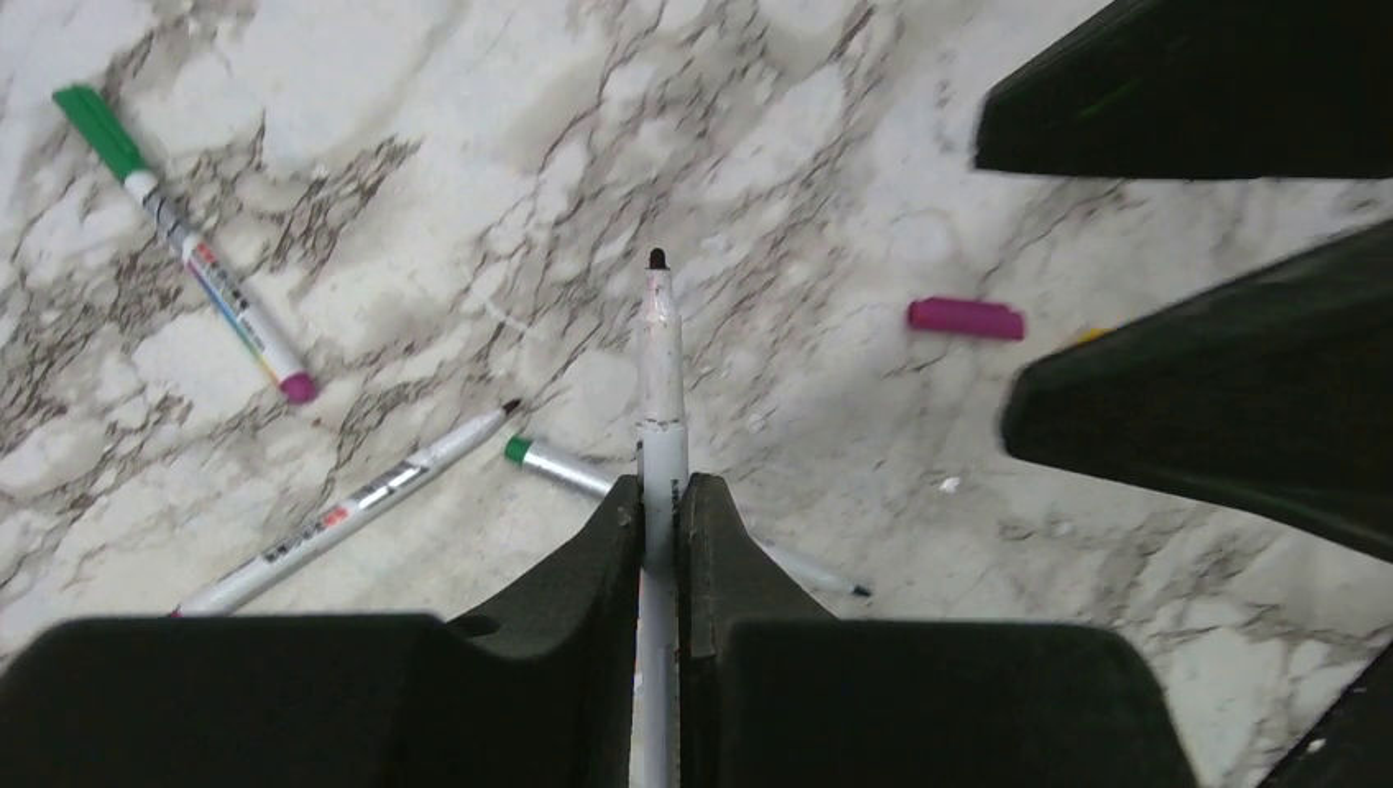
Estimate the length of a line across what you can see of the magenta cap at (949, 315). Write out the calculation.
Real size ≈ 4.3 cm
Endpoints: (907, 310), (1024, 324)
Size in pixels = sqrt((1024 - 907)^2 + (324 - 310)^2) = 118 px
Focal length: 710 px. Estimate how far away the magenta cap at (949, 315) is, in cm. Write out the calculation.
Depth = focal length * real size / size in pixels = 710 * 4.3 / 118 = 25.9 cm
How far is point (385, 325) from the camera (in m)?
0.254
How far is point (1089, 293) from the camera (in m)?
0.271
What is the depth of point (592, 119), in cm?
26.8
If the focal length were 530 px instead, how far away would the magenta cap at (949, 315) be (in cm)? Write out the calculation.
Depth = focal length * real size / size in pixels = 530 * 4.3 / 118 = 19.3 cm
